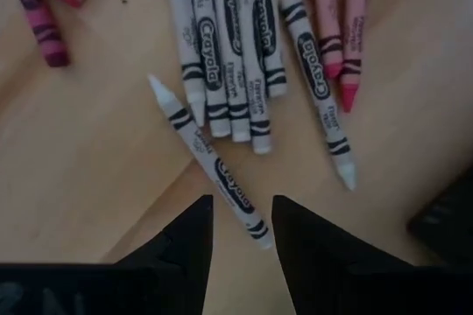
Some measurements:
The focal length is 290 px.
Tell me if the silvery grey crayon seen at (177, 114) is on the right or left side of the gripper as shown in the photo.
Left.
Going by the image alone, is the silvery grey crayon seen at (177, 114) on the right or the left of the dark red crayon seen at (48, 42)?
Right.
With respect to the picture, does the silvery grey crayon seen at (177, 114) head down or up to reach the dark red crayon seen at (48, 42)?
Up.
